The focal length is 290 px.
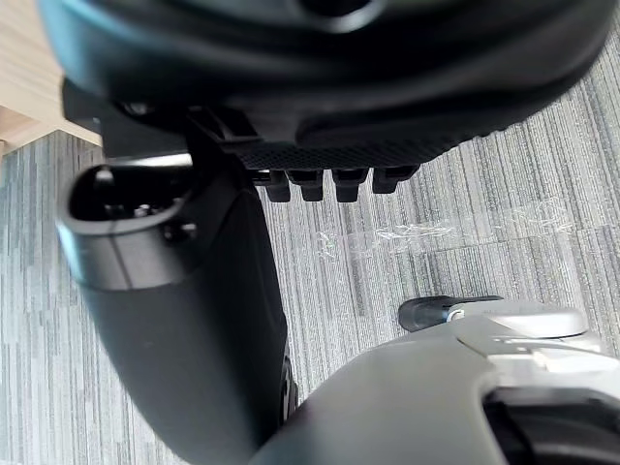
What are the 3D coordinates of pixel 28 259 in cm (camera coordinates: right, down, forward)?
(-92.7, 7.2, 93.5)

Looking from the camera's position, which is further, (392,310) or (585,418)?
(392,310)

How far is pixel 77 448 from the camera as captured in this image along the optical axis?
2.638 ft

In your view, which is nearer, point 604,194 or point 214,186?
point 214,186

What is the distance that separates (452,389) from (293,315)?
0.598 metres

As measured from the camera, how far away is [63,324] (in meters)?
0.861

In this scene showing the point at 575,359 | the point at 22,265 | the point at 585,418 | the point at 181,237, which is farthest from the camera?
the point at 22,265

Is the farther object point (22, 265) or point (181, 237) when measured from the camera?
point (22, 265)

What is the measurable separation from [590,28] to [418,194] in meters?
0.567

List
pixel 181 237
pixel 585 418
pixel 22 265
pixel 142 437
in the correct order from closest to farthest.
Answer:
pixel 181 237, pixel 585 418, pixel 142 437, pixel 22 265

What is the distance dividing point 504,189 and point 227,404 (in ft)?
2.032

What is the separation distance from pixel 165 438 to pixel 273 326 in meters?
0.032

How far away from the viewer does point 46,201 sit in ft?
3.063

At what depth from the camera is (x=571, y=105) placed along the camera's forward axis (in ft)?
1.711

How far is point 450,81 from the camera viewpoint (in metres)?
0.052

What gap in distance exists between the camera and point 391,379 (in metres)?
0.088

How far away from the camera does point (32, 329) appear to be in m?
0.901

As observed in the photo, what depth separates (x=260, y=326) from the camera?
63mm

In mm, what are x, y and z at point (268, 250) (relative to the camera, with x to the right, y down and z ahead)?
(-12, 3, 72)

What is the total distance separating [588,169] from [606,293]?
0.700ft

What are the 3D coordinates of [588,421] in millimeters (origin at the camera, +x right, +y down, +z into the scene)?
(69, 47, 73)

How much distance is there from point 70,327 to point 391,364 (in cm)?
108.1

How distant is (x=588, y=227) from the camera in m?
0.501
